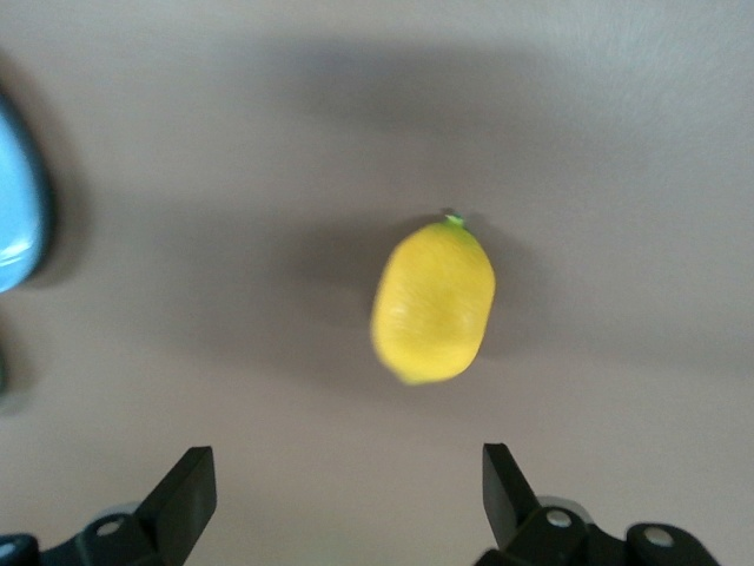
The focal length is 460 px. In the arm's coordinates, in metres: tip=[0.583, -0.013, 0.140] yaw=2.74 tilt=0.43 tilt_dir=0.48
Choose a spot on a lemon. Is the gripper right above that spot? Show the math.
Lemon: pixel (432, 303)
Where the gripper would land: (405, 326)
Error right in the image ~ 0.013 m
Error up in the image ~ 0.014 m
Image right, in the arm's axes = (cos(yaw), sin(yaw)) = (cos(2.74), sin(2.74)) = (-0.920, 0.391)
Image up, in the arm's axes = (-sin(yaw), cos(yaw)) = (-0.391, -0.920)
Move = error right * image right + error up * image up = 0.013 * (-0.920, 0.391) + 0.014 * (-0.391, -0.920) = (-0.017, -0.008) m
New position = tip + move = (0.583, -0.013) + (-0.017, -0.008) = (0.566, -0.021) m
Distance to move = sqrt((-0.017)**2 + (-0.008)**2) = 0.019 m
Lined up (within 0.02 m)? 0.019 < 0.02, so yes
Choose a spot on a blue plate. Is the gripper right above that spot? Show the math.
Blue plate: pixel (17, 201)
Where the gripper would land: (405, 326)
Error right in the image ~ -0.305 m
Error up in the image ~ 0.039 m
Image right, in the arm's axes = (cos(yaw), sin(yaw)) = (cos(2.74), sin(2.74)) = (-0.920, 0.391)
Image up, in the arm's axes = (-sin(yaw), cos(yaw)) = (-0.391, -0.920)
Move = error right * image right + error up * image up = -0.305 * (-0.920, 0.391) + 0.039 * (-0.391, -0.920) = (0.265, -0.155) m
New position = tip + move = (0.583, -0.013) + (0.265, -0.155) = (0.848, -0.168) m
Distance to move = sqrt(0.265**2 + (-0.155)**2) = 0.307 m
Lined up (within 0.02 m)? 0.307 >= 0.02, so no
